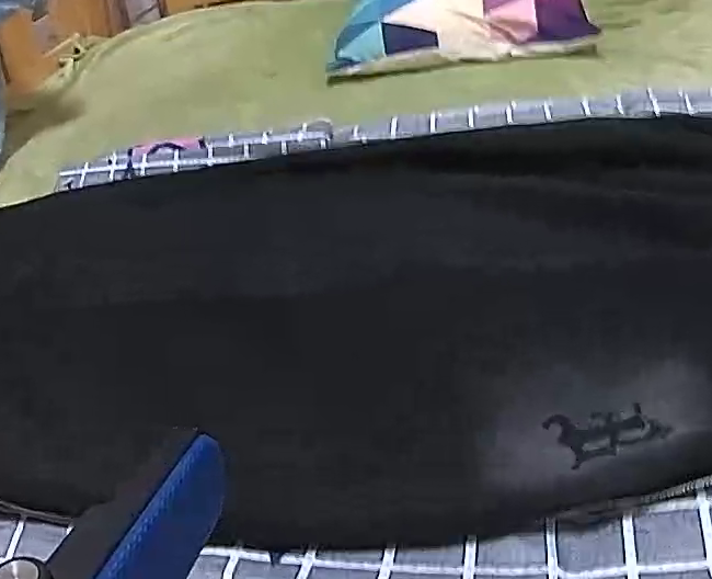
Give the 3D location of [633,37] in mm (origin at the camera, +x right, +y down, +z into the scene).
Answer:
(382, -357, 849)

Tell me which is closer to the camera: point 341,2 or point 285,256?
point 285,256

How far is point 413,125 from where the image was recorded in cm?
72.8

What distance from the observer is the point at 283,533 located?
0.36 metres

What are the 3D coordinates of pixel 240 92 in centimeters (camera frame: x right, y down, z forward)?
(-16.9, -27.0, 91.7)

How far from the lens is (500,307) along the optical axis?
0.45 metres

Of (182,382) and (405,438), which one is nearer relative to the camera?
(405,438)

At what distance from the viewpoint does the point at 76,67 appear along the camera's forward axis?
46.47 inches

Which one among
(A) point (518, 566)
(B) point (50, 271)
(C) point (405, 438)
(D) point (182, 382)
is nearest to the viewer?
(A) point (518, 566)

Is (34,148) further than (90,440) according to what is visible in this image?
Yes

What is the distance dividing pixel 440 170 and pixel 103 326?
12.99 inches

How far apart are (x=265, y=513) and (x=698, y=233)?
1.206ft

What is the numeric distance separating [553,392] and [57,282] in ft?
1.49

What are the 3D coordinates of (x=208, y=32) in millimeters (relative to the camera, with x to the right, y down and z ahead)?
(-277, -446, 1129)

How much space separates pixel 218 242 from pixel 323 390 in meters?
0.22

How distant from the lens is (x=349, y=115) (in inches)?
31.27

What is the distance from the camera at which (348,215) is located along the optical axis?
586mm

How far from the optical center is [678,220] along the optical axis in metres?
0.48

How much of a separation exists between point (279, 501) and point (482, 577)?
122 mm

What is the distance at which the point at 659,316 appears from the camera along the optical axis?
411 millimetres

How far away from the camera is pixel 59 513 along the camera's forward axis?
394mm

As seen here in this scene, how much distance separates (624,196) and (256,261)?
1.008 feet

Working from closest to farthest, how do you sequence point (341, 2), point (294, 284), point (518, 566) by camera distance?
1. point (518, 566)
2. point (294, 284)
3. point (341, 2)
